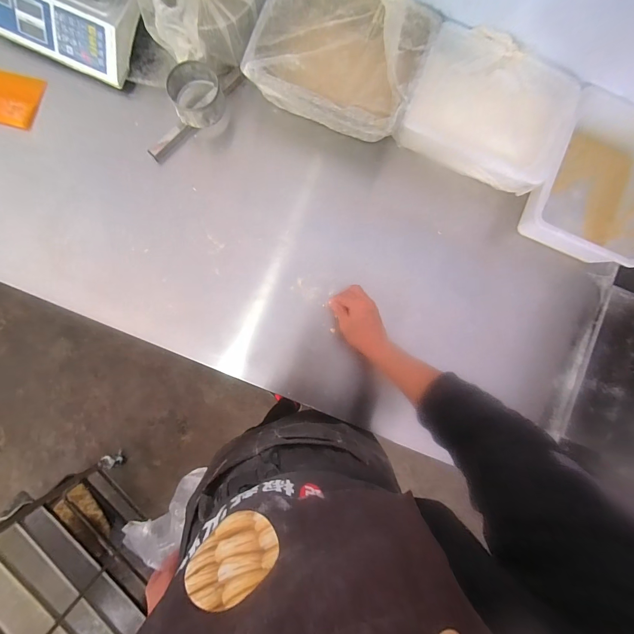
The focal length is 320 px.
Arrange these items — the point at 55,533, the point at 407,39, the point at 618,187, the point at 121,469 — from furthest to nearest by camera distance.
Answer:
the point at 121,469 > the point at 55,533 > the point at 618,187 > the point at 407,39

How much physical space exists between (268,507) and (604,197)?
0.936 metres

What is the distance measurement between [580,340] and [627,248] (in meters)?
0.206

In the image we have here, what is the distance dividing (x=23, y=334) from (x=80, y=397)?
0.416m

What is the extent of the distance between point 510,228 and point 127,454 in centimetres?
160.2

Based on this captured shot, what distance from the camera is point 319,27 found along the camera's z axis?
65.3cm

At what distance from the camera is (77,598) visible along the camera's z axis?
919mm

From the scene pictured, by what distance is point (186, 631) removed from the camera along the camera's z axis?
9.36 inches

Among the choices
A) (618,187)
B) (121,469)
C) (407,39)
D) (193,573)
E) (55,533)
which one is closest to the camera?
(193,573)

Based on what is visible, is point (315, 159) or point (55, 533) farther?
point (55, 533)

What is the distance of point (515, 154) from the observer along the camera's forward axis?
2.149 feet

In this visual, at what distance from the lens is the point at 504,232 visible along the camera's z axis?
738 mm

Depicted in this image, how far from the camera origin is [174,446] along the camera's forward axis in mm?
1420

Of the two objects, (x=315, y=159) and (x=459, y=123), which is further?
(x=315, y=159)

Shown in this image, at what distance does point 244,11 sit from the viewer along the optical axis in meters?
0.629

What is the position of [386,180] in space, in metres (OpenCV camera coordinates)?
(0.163, -0.318, 0.754)

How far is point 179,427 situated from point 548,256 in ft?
4.821

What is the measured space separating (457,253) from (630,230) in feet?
1.123

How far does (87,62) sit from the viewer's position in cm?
66.6

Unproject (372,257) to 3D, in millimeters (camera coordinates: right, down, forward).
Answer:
(137, -146, 796)

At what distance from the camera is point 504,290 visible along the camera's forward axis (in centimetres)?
72.2

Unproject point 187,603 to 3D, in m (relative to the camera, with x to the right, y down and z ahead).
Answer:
(-0.103, 0.227, 0.257)
